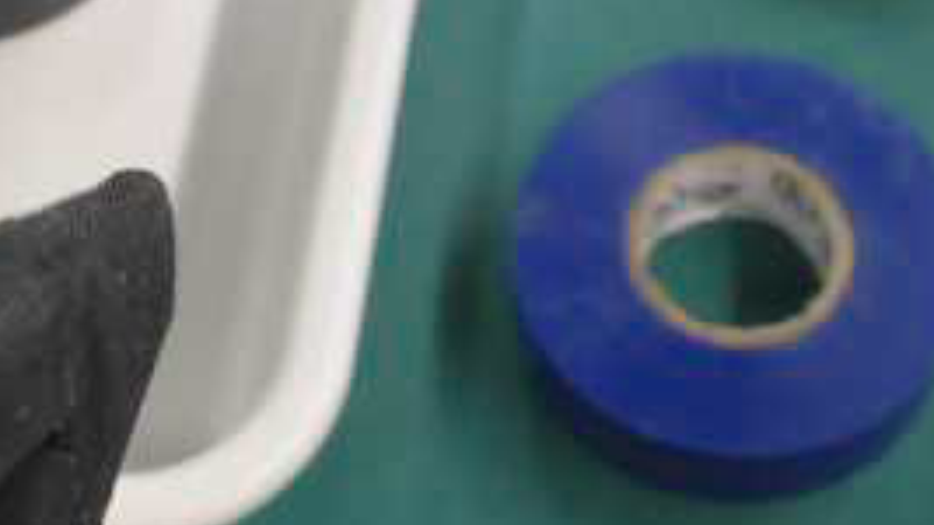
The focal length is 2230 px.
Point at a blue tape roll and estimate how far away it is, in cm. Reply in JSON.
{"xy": [725, 414], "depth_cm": 34.6}
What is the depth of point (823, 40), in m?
0.404
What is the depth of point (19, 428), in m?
0.136
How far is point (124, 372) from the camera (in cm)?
15.6
